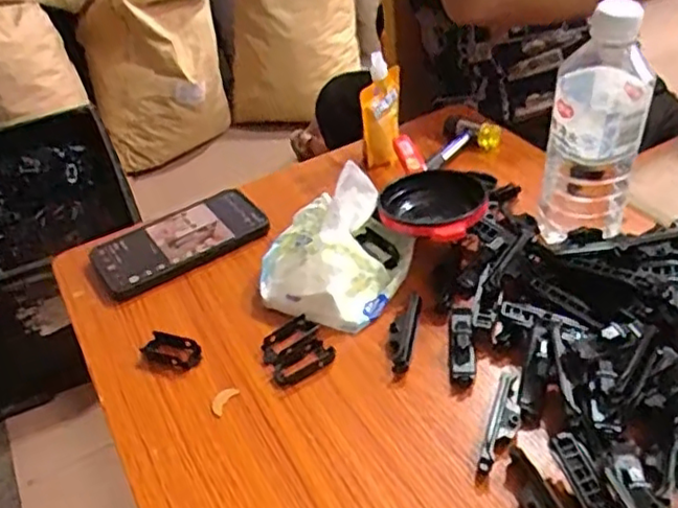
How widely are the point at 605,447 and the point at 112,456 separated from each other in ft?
3.383

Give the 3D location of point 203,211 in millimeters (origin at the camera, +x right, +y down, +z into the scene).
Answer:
(-136, -43, 677)

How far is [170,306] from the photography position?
1.904 feet

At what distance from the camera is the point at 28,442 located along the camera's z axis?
129.0 cm

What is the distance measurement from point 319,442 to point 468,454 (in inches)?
4.01

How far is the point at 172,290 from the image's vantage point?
0.599 meters

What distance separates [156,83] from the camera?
5.986 feet

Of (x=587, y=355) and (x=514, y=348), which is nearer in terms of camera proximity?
(x=587, y=355)

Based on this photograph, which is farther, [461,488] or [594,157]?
[594,157]

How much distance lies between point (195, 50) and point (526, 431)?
62.04 inches

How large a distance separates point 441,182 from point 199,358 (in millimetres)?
272

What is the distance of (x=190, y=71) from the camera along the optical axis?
184.7cm

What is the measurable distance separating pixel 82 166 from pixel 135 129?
0.916 feet

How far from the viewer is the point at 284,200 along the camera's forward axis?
2.512ft

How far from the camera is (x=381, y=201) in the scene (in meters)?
0.601

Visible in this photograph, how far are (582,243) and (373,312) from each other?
0.592 feet

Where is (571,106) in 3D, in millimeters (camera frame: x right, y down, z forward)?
(172, -110, 499)

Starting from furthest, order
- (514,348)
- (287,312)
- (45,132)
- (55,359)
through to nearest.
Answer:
(45,132), (55,359), (287,312), (514,348)

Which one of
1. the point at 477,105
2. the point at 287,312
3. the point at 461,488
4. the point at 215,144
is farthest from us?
the point at 215,144

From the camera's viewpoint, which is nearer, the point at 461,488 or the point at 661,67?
the point at 461,488

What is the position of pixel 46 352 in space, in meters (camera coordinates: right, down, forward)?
(-0.580, 0.196, 1.337)

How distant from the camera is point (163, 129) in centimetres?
198.1

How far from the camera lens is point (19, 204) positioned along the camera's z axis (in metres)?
1.654
